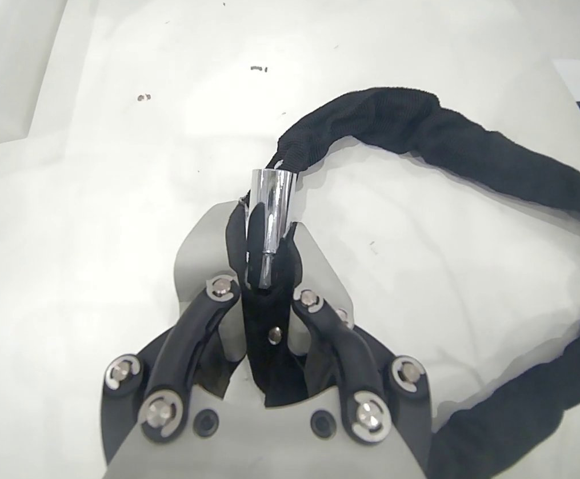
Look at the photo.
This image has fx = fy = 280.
> Say how far the short chrome cylinder seen at (274, 203) is from the spot at (37, 290). In millimeters, please.
approx 146mm
> What is the depth value of the spot at (504, 48) (millimeters)?
Maybe 191mm.
> depth of the short chrome cylinder seen at (274, 203)
In millimeters, please.
112mm or so.
> More than 63mm between the camera and the spot at (37, 290)? Reply YES or NO.
YES
> I'd like the distance from the camera to the spot at (338, 52). In millimeters, please.
188mm or so.
> Say how far the spot at (504, 48) is from the spot at (308, 18). In millimeters, please.
I'd say 145mm.
> Any idea how far the spot at (562, 373) is from the spot at (338, 52) (millimeters)?
approx 220mm
